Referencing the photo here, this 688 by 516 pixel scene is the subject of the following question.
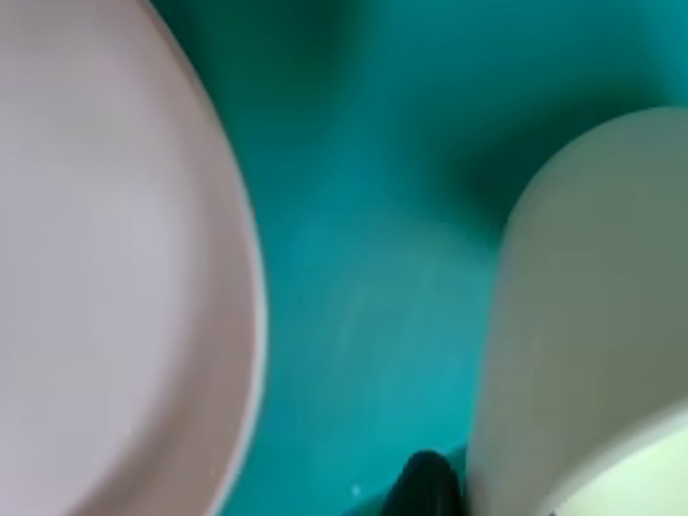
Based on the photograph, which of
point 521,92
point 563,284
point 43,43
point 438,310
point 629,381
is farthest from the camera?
point 438,310

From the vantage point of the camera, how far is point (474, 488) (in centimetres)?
8.3

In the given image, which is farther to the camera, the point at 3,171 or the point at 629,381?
the point at 3,171

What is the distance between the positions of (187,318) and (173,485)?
1.36 inches

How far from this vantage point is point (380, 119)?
15.1 cm

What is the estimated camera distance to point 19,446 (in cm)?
17.0

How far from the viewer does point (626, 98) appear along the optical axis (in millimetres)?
155

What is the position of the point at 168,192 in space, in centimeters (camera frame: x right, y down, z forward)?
(-2.8, -1.1, 14.3)

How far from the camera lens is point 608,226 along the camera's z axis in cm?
10.5

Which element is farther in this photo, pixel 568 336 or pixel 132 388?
pixel 132 388

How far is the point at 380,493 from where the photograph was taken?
0.194 metres

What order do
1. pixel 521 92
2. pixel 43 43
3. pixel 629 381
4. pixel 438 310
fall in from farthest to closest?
pixel 438 310 → pixel 521 92 → pixel 43 43 → pixel 629 381

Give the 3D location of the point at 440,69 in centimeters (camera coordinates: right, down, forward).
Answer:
(1.7, -3.3, 14.8)

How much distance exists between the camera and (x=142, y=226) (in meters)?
0.149

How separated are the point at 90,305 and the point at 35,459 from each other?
3.6 centimetres

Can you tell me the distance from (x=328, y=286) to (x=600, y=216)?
0.222 ft

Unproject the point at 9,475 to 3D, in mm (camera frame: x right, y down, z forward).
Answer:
(-62, 40, 173)

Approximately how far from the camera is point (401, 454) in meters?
0.190

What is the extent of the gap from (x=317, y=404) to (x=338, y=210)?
0.044 meters

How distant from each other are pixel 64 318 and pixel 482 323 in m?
0.079

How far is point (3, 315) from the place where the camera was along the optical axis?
15.7cm

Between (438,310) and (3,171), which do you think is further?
(438,310)
